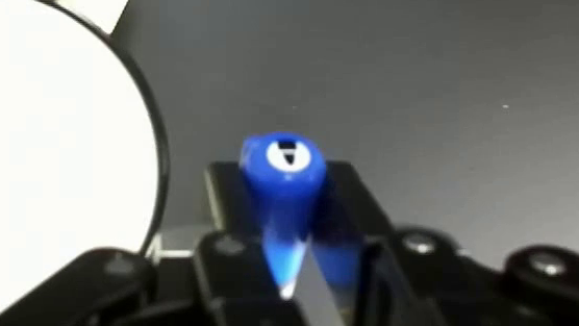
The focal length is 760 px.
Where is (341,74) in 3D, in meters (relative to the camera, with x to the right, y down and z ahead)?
(0.018, -0.032, 0.285)

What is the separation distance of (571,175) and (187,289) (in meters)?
0.218

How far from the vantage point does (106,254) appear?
4.69 inches

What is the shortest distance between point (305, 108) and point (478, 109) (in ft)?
0.208

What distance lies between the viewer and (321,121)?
0.285m

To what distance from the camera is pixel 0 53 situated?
0.579ft

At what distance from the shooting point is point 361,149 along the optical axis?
0.289 m

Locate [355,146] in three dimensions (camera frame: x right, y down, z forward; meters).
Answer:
(0.023, -0.006, 0.289)

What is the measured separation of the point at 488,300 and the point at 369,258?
0.099 feet

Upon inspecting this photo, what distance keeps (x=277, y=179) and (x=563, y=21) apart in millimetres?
182

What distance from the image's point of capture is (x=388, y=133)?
0.954 ft

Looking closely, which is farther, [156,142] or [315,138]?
[315,138]

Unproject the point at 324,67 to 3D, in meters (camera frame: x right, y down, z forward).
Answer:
(0.012, -0.035, 0.284)

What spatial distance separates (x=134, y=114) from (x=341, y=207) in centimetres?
6.0

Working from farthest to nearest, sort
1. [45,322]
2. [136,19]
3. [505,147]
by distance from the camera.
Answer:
[505,147], [136,19], [45,322]

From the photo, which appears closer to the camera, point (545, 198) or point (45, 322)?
point (45, 322)

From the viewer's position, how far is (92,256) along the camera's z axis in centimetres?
11.9

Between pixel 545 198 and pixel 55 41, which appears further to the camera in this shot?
pixel 545 198

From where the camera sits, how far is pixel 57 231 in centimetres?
18.4

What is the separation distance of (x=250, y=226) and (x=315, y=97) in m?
0.150

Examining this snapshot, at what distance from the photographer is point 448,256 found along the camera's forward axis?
0.133m

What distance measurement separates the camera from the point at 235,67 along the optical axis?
0.909ft

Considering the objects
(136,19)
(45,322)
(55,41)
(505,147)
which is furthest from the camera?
(505,147)
